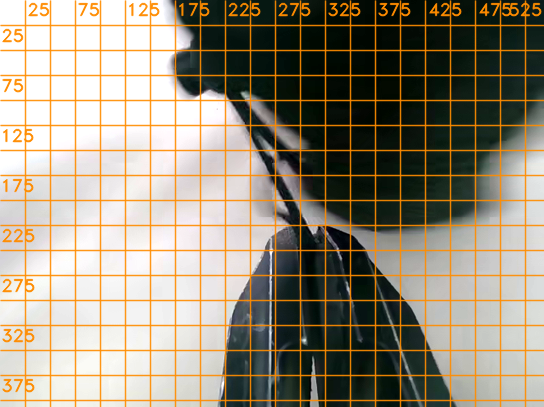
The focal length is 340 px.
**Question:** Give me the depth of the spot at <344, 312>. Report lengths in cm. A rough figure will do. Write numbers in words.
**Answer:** six centimetres

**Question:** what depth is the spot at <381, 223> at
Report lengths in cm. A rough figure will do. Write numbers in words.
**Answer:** twelve centimetres

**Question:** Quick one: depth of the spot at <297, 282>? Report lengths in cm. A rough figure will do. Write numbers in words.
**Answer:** seven centimetres

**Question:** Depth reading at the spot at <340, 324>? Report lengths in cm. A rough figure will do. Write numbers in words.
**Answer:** six centimetres

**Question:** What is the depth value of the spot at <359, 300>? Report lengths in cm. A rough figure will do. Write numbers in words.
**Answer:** six centimetres

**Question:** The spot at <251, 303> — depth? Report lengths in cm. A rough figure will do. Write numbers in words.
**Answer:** six centimetres

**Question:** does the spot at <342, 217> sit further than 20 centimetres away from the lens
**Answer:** nope

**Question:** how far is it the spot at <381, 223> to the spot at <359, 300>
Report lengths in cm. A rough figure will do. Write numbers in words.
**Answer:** six centimetres

